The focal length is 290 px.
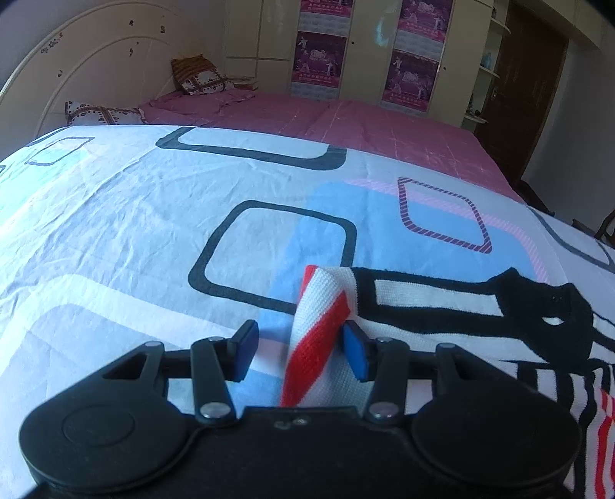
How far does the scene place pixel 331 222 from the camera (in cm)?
23.7

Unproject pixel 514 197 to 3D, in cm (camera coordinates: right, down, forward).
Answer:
(87.3, -26.0, 91.9)

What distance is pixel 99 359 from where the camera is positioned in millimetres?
124

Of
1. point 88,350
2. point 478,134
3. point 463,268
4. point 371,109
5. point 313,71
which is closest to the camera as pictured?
point 88,350

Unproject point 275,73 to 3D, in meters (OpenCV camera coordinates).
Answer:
(-0.214, -1.501, 1.934)

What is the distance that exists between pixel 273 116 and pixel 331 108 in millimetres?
337

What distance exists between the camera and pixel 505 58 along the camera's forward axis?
1693mm

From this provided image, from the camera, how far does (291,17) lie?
5.227ft

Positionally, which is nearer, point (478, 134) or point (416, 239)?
point (416, 239)

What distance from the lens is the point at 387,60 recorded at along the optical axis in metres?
1.73

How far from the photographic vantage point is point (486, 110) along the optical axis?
2.13 meters

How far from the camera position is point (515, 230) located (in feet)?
0.92

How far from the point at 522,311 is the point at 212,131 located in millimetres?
420

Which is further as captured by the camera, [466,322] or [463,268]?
[463,268]

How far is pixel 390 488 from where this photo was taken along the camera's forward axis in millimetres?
37

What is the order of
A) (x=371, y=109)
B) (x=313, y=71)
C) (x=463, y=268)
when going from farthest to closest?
1. (x=313, y=71)
2. (x=371, y=109)
3. (x=463, y=268)

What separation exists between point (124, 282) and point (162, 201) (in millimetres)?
95

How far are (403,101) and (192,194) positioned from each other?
2.28 metres

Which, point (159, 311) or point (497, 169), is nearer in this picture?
point (159, 311)

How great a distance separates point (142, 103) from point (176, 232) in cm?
138.2

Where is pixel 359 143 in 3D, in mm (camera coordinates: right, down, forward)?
(213, -433, 984)

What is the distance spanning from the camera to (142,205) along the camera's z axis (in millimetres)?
225

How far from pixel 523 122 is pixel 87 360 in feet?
11.48
